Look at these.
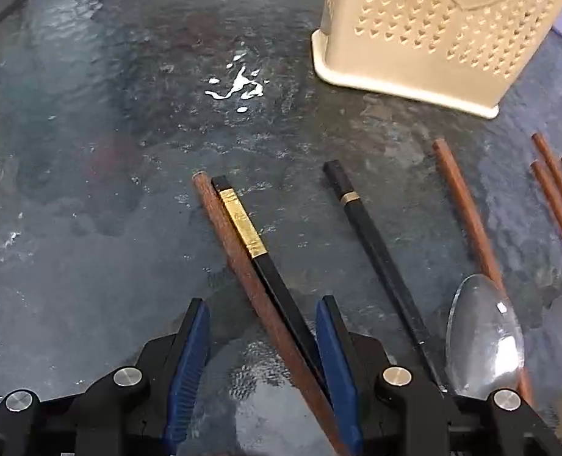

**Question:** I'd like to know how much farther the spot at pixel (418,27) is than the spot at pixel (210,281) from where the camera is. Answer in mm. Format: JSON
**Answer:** {"value_mm": 34}

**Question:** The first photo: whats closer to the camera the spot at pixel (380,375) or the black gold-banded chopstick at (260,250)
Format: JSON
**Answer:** {"value": "spot at pixel (380,375)"}

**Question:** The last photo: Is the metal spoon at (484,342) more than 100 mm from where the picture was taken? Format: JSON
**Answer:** {"value": true}

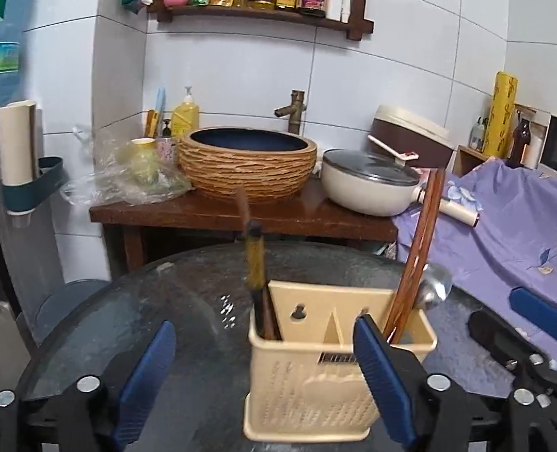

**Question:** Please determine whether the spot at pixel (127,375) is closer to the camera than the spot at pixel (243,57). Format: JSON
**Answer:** {"value": true}

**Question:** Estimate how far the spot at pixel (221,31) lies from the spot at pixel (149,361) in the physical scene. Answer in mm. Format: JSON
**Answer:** {"value_mm": 1128}

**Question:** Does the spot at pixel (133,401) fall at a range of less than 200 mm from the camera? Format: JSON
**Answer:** {"value": true}

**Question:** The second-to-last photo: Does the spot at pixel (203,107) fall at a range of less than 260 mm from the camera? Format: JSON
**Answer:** {"value": true}

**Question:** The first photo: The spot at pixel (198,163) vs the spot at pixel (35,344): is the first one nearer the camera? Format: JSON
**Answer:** {"value": false}

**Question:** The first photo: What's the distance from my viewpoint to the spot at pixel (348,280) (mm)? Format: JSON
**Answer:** {"value_mm": 150}

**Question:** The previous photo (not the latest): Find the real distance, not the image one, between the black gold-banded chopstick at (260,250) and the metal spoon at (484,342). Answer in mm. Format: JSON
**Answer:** {"value_mm": 95}

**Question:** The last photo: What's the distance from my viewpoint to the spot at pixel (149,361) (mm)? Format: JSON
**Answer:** {"value_mm": 91}

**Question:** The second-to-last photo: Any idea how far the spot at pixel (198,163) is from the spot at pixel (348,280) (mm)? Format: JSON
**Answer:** {"value_mm": 86}

